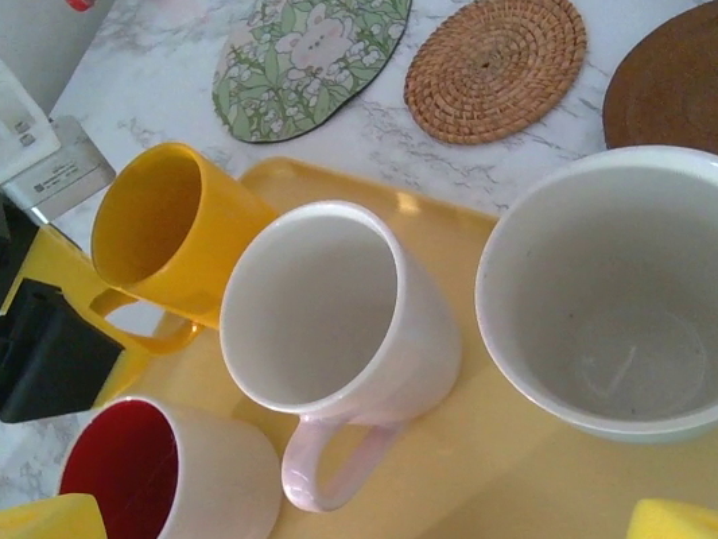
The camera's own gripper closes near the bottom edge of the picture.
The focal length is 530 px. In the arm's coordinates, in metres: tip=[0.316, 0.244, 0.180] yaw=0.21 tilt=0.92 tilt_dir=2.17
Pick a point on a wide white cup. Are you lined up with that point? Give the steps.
Wide white cup: at (632, 289)
Spot straight below the gripper: (538, 534)
Gap right in the image ~ 0.055 m
Gap up in the image ~ 0.094 m
Image right, in the arm's axes = (cos(yaw), sin(yaw)) = (cos(0.21), sin(0.21)) = (0.978, 0.208)
Image up, in the arm's axes = (-sin(yaw), cos(yaw)) = (-0.208, 0.978)
Move = gap right * image right + gap up * image up = 0.055 * (0.978, 0.208) + 0.094 * (-0.208, 0.978) = (0.034, 0.103) m
New position = tip + move = (0.316, 0.244) + (0.034, 0.103) = (0.350, 0.347) m
Distance to move = sqrt(0.034**2 + 0.103**2) = 0.108 m
Lined up (within 0.02 m)? 0.108 >= 0.02, so no
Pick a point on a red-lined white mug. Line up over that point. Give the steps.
Red-lined white mug: at (160, 484)
Spot straight below the gripper: (538, 534)
Gap right in the image ~ -0.206 m
Gap up in the image ~ 0.028 m
Image right, in the arm's axes = (cos(yaw), sin(yaw)) = (cos(0.21), sin(0.21)) = (0.978, 0.208)
Image up, in the arm's axes = (-sin(yaw), cos(yaw)) = (-0.208, 0.978)
Move = gap right * image right + gap up * image up = -0.206 * (0.978, 0.208) + 0.028 * (-0.208, 0.978) = (-0.207, -0.015) m
New position = tip + move = (0.316, 0.244) + (-0.207, -0.015) = (0.109, 0.229) m
Distance to move = sqrt((-0.207)**2 + (-0.015)**2) = 0.208 m
Lined up already (within 0.02 m)? 0.208 >= 0.02, so no
